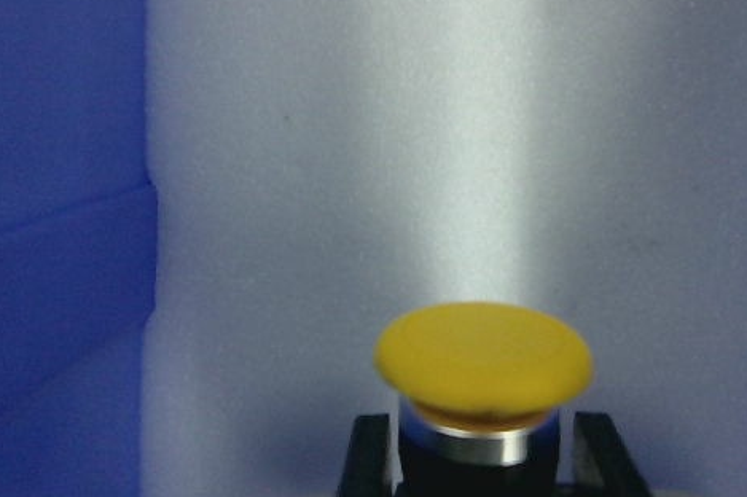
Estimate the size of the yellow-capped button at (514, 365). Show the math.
True size ≈ 4.2 cm
Edge pixels: (376, 365), (591, 365)
Size in pixels = 591 - 376 = 215 px
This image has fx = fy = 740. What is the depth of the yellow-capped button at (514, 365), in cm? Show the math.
Distance = focal length × true size / size in pixels = 740 × 4.2 / 215 = 14.5 cm
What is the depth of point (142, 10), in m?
0.178
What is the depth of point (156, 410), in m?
0.192
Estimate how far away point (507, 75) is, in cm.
18.3
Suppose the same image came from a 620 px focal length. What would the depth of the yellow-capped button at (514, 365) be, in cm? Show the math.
Distance = focal length × true size / size in pixels = 620 × 4.2 / 215 = 12.1 cm
